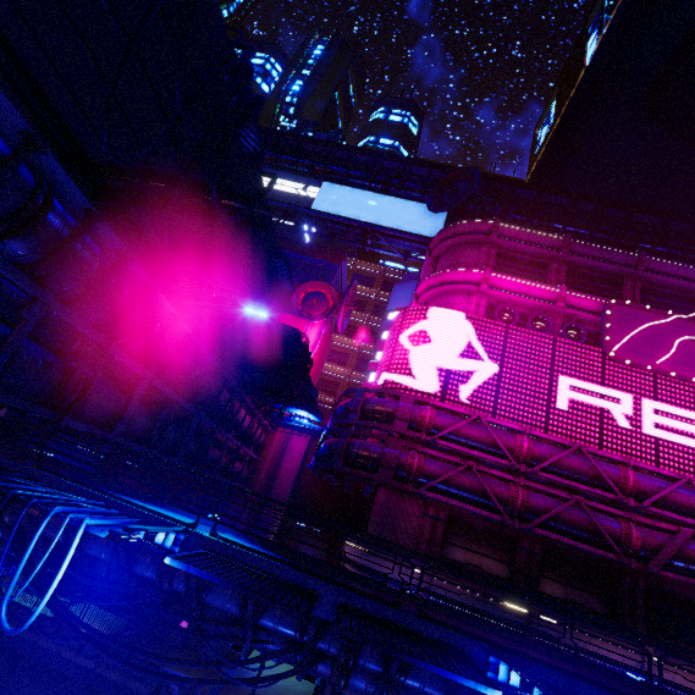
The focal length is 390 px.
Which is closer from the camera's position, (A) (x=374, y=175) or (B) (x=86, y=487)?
(B) (x=86, y=487)

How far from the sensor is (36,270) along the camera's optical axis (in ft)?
27.5

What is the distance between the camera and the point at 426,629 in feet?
29.2

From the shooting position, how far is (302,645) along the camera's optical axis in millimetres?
10272

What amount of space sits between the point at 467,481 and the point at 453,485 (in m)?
0.67

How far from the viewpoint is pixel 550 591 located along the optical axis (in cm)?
2057

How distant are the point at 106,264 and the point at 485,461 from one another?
1890cm

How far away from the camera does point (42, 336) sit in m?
9.95

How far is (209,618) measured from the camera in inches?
426

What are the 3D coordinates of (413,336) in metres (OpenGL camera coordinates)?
(4.16, 0.76, -24.85)

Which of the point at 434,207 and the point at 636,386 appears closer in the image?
the point at 636,386

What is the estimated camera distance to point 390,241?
38.6 meters

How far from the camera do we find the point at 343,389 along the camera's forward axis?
54.7 metres

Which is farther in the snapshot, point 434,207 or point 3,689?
point 434,207

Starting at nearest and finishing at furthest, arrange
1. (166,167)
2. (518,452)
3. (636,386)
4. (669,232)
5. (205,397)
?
1. (166,167)
2. (205,397)
3. (518,452)
4. (636,386)
5. (669,232)

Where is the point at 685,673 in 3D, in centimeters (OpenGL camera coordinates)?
(1502, -1444, -1822)

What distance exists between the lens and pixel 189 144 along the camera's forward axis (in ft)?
22.7

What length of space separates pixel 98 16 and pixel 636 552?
25.1 meters

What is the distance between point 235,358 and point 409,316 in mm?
13126

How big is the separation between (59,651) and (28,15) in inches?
1020

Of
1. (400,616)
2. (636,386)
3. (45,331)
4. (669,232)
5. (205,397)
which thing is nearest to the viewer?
(400,616)

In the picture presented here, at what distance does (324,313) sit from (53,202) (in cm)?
2600

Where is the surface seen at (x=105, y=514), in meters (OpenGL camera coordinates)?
(-5.88, -4.04, -9.55)
